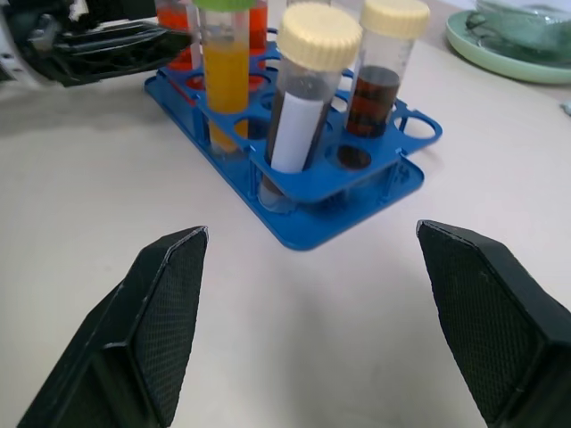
Query: I'm wondering how far the spot at (86, 75) is from the spot at (384, 86). Give it in mm.
Result: Approximately 193 mm
Query: What's the depth of the spot at (101, 313) in this frame (mm)?
Result: Approximately 62 mm
Query: What distance separates the spot at (496, 305) from the spot at (101, 313) (mm)?
Result: Approximately 73 mm
Query: From the viewpoint of this shot, is the spot at (384, 86) under 460 mm away?
Result: Yes
Query: At what distance from the camera does the spot at (152, 103) appear (mm)?
Result: Approximately 322 mm
Query: Can you tell how far the spot at (86, 75) is from the camera (mm)?
Result: Approximately 234 mm
